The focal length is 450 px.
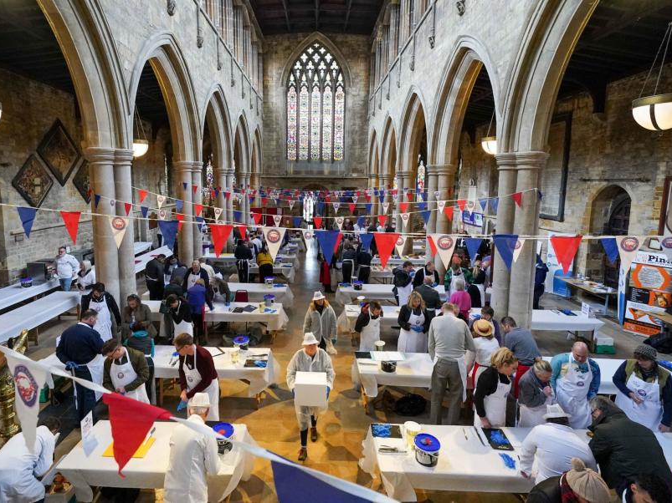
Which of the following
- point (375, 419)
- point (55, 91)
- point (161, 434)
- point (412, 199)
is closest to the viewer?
point (161, 434)

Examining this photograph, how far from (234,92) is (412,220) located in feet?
29.8

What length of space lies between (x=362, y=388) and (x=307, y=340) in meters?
1.62

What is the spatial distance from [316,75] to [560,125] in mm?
16605

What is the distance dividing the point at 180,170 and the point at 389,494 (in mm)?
10368

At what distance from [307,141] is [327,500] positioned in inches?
1036

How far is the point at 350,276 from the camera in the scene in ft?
38.6

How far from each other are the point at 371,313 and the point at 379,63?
19.6 meters

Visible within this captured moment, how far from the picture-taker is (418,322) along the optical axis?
643 cm

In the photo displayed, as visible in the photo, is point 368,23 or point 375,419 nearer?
point 375,419

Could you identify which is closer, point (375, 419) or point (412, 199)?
point (375, 419)

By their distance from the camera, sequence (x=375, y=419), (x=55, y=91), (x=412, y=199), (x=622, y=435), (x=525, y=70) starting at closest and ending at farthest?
(x=622, y=435) < (x=375, y=419) < (x=525, y=70) < (x=55, y=91) < (x=412, y=199)

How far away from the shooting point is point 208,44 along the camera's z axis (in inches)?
525

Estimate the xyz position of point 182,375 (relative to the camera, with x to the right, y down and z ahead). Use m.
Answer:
(-1.65, 1.34, 4.74)

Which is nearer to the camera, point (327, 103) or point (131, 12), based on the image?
point (131, 12)

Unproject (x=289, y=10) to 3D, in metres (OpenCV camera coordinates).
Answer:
(-2.40, -12.26, 22.62)

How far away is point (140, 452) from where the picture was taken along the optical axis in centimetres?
368

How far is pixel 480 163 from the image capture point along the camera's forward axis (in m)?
21.5

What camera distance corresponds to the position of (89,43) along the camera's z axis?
22.9 feet

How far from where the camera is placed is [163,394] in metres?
6.33

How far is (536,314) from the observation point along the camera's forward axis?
8345mm

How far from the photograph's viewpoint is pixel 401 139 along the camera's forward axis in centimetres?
1678

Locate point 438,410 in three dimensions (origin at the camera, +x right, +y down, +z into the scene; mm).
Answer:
(1211, 1886, 5346)
